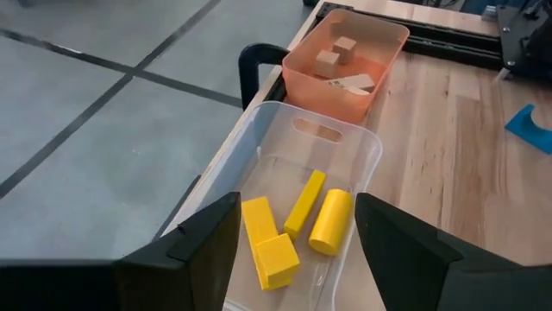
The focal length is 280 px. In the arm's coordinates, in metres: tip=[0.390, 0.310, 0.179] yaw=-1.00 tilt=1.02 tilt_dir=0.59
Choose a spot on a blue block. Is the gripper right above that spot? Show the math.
Blue block: pixel (522, 126)
Where the gripper would land: (295, 305)
Error right in the picture ≈ 0.314 m
Error up in the picture ≈ 0.214 m
Picture right, in the arm's axes = (cos(yaw), sin(yaw)) = (cos(-1.00), sin(-1.00)) = (0.540, -0.841)
Picture up, in the arm's axes = (-sin(yaw), cos(yaw)) = (0.841, 0.540)
Move = error right × picture right + error up × picture up = 0.314 × (0.540, -0.841) + 0.214 × (0.841, 0.540) = (0.350, -0.149) m
Target = tip + move = (0.390, 0.310) + (0.350, -0.149) = (0.740, 0.161) m
Distance to move = √(0.350² + (-0.149)²) = 0.380 m
Lined up (within 0.02 m)? 0.380 ≥ 0.02, so no
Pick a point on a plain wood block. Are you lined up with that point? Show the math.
Plain wood block: pixel (346, 44)
Where the gripper would land: (295, 305)
Error right in the picture ≈ 0.097 m
Error up in the picture ≈ 0.381 m
Picture right, in the arm's axes = (cos(yaw), sin(yaw)) = (cos(-1.00), sin(-1.00)) = (0.540, -0.841)
Picture up, in the arm's axes = (-sin(yaw), cos(yaw)) = (0.841, 0.540)
Move = error right × picture right + error up × picture up = 0.097 × (0.540, -0.841) + 0.381 × (0.841, 0.540) = (0.373, 0.124) m
Target = tip + move = (0.390, 0.310) + (0.373, 0.124) = (0.763, 0.434) m
Distance to move = √(0.373² + 0.124²) = 0.393 m
Lined up (within 0.02 m)? 0.393 ≥ 0.02, so no
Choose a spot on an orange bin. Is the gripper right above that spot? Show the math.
Orange bin: pixel (380, 35)
Where the gripper would land: (295, 305)
Error right in the picture ≈ 0.152 m
Error up in the picture ≈ 0.383 m
Picture right, in the arm's axes = (cos(yaw), sin(yaw)) = (cos(-1.00), sin(-1.00)) = (0.540, -0.841)
Picture up, in the arm's axes = (-sin(yaw), cos(yaw)) = (0.841, 0.540)
Move = error right × picture right + error up × picture up = 0.152 × (0.540, -0.841) + 0.383 × (0.841, 0.540) = (0.404, 0.079) m
Target = tip + move = (0.390, 0.310) + (0.404, 0.079) = (0.794, 0.389) m
Distance to move = √(0.404² + 0.079²) = 0.412 m
Lined up (within 0.02 m)? 0.412 ≥ 0.02, so no
